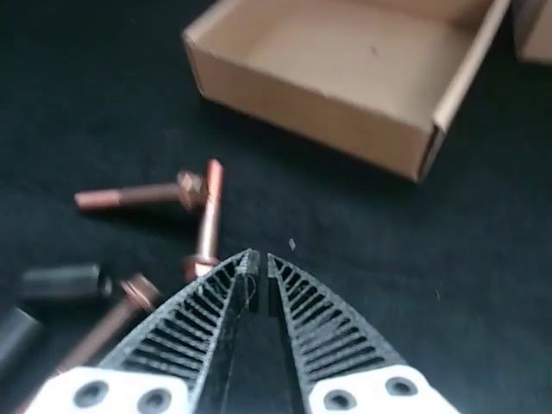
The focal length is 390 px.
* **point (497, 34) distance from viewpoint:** 29.8 cm.
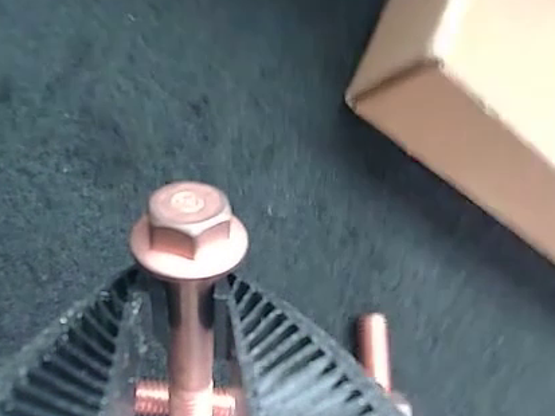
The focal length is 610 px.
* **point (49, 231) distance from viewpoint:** 14.4 cm.
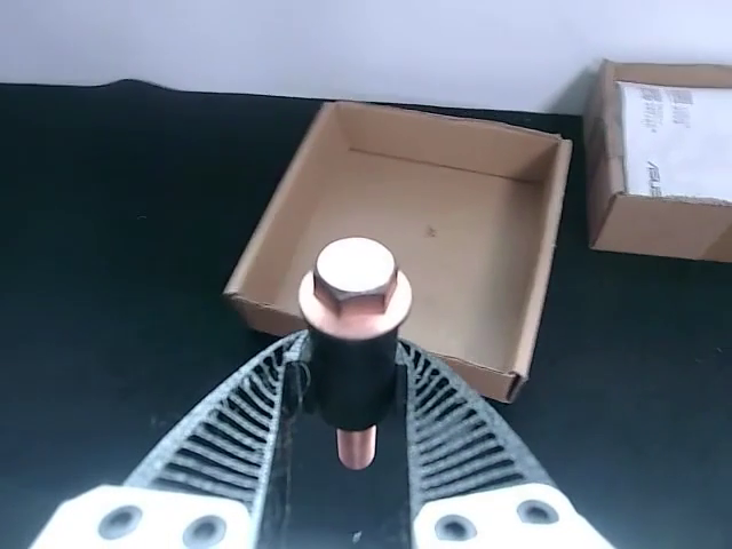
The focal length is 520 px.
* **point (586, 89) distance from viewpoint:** 35.7 cm.
